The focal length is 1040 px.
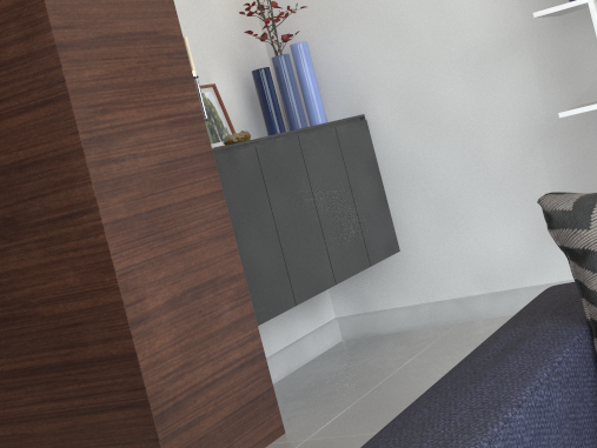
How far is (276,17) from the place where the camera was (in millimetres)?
4273

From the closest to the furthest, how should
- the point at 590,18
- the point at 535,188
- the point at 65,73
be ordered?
the point at 65,73, the point at 590,18, the point at 535,188

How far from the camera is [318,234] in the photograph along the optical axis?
3751 millimetres

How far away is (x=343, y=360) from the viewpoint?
4.11 m

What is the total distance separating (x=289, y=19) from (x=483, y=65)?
89 cm

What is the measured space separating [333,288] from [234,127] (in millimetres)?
853

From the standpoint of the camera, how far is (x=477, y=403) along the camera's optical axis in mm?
1248

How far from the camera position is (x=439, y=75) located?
160 inches

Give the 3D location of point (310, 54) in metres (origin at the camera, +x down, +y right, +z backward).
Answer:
(-0.69, 0.05, -4.23)

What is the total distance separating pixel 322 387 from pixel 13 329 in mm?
1192

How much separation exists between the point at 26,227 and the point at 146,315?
42cm

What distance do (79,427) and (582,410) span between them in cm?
187

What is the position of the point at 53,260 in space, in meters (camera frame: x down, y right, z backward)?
(0.10, -0.66, -2.90)

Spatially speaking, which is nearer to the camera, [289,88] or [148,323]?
[148,323]

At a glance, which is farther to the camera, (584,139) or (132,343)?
(584,139)

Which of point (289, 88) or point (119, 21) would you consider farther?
point (289, 88)

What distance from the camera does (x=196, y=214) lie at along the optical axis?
3120 mm

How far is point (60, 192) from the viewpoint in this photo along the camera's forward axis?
2839mm

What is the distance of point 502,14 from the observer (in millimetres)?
3875

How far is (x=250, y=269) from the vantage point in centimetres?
337

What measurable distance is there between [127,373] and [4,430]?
521 millimetres

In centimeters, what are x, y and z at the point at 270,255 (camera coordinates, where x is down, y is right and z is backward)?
(10, -9, -347)

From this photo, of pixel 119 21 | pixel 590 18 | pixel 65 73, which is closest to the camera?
pixel 65 73
